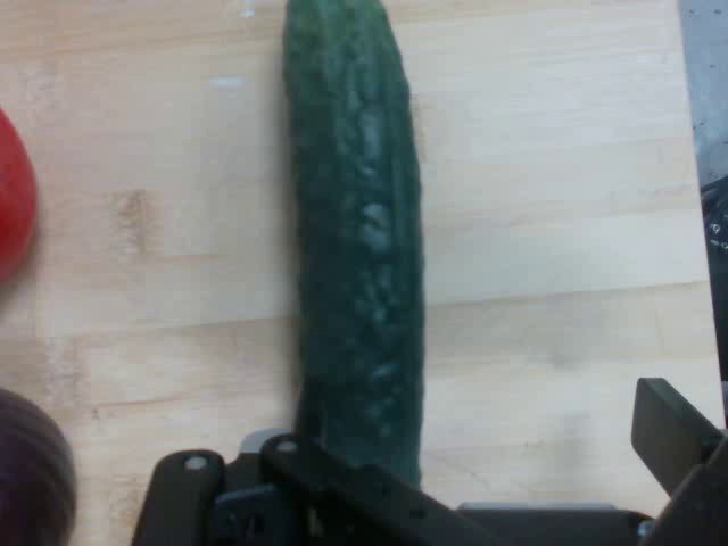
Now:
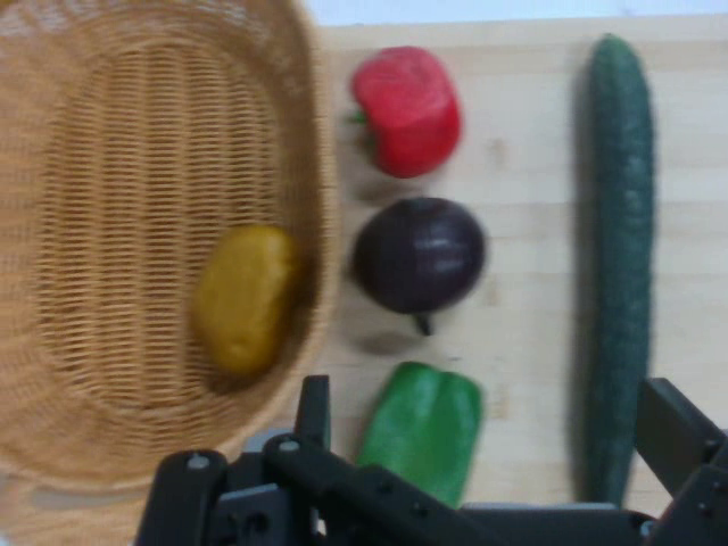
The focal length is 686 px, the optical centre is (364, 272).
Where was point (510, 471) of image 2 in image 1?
out of view
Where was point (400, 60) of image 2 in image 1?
out of view
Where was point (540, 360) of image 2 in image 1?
out of view
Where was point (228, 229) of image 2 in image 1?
out of view
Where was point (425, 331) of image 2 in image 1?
out of view
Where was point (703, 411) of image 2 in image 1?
out of view
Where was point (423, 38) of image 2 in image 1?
out of view
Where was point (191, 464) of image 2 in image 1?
on the gripper
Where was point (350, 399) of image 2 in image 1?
out of view
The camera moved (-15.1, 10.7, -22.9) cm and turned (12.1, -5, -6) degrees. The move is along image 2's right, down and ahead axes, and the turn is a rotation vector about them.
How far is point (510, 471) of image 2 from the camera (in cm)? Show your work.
Match in image 1: out of view, so can't triangulate
Estimated depth ~ 41.7 cm
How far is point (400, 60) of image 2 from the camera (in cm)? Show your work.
Match in image 1: out of view, so can't triangulate
Estimated depth ~ 42.3 cm
